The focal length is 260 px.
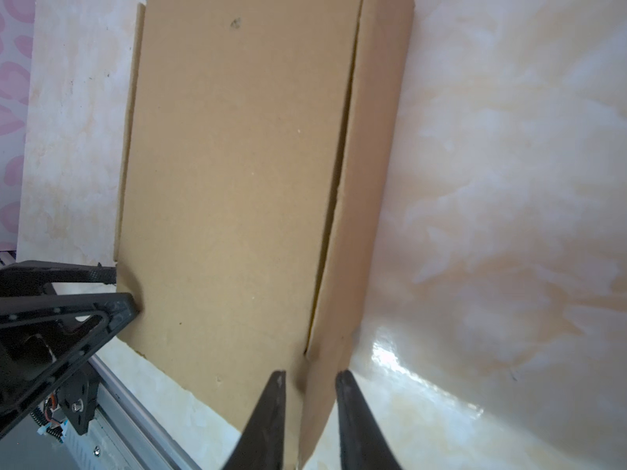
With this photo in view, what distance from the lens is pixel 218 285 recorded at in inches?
4.86

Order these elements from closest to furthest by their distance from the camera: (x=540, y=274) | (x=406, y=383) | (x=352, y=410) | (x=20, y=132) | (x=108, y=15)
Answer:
(x=352, y=410)
(x=540, y=274)
(x=406, y=383)
(x=108, y=15)
(x=20, y=132)

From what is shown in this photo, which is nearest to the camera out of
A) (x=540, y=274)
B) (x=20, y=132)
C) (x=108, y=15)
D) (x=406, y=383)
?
(x=540, y=274)

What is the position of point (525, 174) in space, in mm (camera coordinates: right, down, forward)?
(87, -23, 109)

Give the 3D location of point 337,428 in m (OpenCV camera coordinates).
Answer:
(0.013, 0.104, 0.151)

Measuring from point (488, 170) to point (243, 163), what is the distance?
107 mm

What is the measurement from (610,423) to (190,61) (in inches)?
8.99

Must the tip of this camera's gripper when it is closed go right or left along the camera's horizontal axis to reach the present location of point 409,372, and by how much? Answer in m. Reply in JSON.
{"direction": "right", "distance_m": 0.050}

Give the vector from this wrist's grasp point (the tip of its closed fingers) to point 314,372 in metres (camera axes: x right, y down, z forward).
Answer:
(0.003, -0.001, 0.008)

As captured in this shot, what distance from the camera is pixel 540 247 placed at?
0.107 m

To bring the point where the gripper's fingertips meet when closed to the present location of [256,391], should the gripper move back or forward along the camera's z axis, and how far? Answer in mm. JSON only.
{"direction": "forward", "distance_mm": 19}

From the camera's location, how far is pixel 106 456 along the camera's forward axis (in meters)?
0.271

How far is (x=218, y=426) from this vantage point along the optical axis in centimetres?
19.7

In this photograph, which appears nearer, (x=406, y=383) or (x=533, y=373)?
(x=533, y=373)

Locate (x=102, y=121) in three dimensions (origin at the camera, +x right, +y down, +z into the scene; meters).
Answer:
(-0.237, -0.119, 0.290)

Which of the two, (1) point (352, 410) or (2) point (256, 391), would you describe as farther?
(2) point (256, 391)

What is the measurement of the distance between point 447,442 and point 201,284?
0.135 meters

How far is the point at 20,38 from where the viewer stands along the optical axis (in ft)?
1.476

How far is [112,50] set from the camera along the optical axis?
0.913 feet

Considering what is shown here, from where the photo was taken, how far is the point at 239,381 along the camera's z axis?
118mm

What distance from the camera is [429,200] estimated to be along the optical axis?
127 mm

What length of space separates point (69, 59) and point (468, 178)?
0.476 meters

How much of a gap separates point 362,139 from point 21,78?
2.252 ft

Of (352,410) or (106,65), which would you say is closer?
(352,410)

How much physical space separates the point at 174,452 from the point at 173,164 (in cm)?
23.1

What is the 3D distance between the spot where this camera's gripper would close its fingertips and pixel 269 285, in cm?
3.8

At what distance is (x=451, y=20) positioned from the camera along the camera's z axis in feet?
0.402
